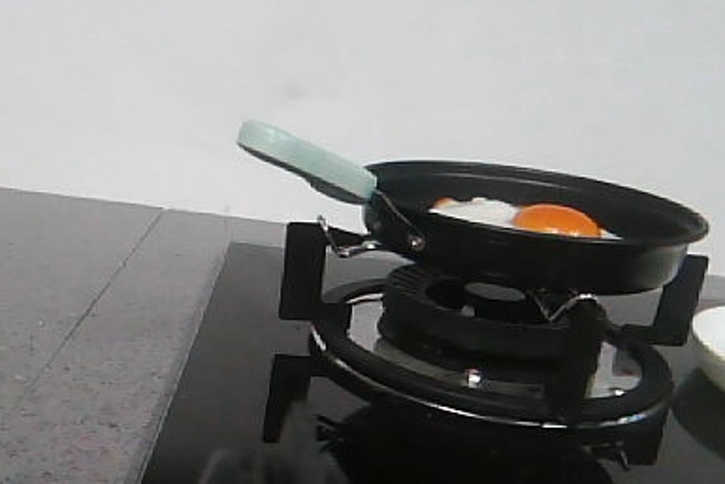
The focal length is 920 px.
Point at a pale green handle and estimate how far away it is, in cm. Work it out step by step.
Pixel: (304, 161)
Edge pixels: (240, 133), (372, 193)
Size in the image = sqrt((372 - 240)**2 + (193 - 133)**2) = 145 px
Real size ~ 6.1 cm
Depth = focal length * real size / size in the image = 920 * 6.1 / 145 = 38.7 cm
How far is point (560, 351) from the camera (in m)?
0.410
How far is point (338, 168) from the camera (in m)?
0.371
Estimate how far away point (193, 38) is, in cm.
69.4
